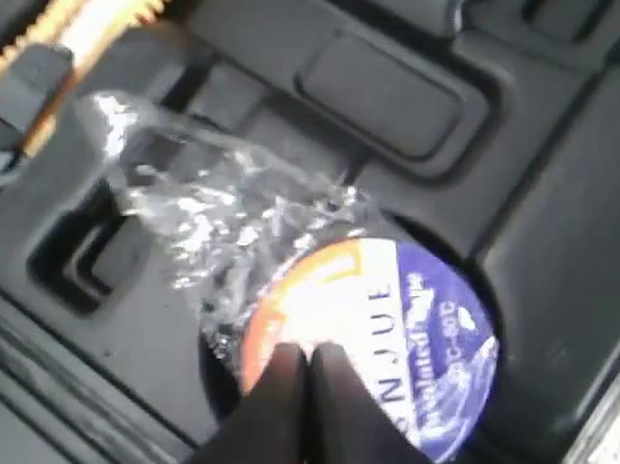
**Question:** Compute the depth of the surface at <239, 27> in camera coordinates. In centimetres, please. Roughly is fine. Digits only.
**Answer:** 17

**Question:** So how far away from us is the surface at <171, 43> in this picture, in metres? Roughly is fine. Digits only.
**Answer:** 0.15

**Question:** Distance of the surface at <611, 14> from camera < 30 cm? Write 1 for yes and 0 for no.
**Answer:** 1

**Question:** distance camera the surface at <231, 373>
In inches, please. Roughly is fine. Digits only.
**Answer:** 5

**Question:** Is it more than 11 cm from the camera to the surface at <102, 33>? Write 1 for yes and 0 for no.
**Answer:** 1

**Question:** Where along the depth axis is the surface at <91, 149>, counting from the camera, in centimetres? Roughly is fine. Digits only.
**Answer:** 14

